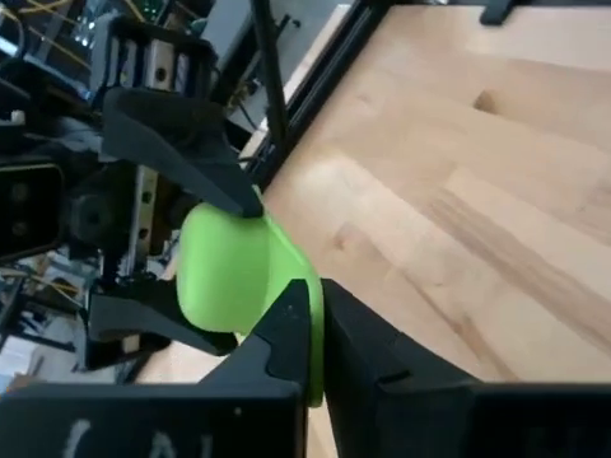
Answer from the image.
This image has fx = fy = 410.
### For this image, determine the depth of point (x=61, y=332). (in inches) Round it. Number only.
163

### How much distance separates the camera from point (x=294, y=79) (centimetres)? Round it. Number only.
70

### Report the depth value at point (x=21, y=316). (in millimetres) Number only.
3830

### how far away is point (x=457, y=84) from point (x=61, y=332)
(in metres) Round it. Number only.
4.80

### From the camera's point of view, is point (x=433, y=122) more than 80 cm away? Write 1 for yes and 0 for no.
0

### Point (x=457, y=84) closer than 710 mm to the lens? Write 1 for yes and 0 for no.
1

